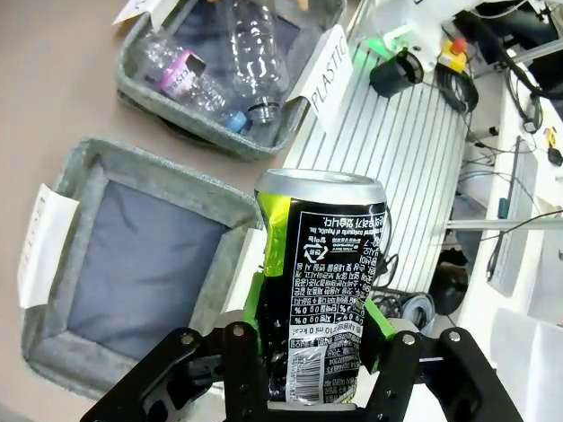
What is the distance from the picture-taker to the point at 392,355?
91 millimetres

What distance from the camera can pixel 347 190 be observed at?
0.103 m

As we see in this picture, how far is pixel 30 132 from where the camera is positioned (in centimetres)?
34.1

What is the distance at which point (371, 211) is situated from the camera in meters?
0.105

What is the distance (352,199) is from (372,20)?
67.6cm

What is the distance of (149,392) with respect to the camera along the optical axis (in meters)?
0.077

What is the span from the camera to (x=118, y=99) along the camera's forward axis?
0.412 meters

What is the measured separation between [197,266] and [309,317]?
0.361m

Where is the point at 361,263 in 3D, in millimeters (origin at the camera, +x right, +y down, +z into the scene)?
(27, 18, 108)

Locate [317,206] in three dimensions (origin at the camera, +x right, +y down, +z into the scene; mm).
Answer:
(11, -2, 102)

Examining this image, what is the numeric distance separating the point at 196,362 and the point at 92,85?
45.4cm

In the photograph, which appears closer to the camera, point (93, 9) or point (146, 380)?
point (146, 380)

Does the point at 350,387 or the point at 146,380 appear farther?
the point at 350,387

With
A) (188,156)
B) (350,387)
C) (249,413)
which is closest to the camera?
(249,413)

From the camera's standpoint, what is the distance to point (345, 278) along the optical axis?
0.107 m

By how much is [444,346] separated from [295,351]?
0.053m

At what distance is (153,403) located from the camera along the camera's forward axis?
7.9cm

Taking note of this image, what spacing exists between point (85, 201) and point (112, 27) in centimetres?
28.8

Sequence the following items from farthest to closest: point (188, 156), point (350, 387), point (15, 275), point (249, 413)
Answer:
1. point (188, 156)
2. point (15, 275)
3. point (350, 387)
4. point (249, 413)

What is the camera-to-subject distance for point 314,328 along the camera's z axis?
4.33 inches

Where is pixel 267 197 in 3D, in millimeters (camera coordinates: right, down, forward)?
(-5, -5, 110)

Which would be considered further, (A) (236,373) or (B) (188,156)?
(B) (188,156)

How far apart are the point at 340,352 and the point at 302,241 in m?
0.046
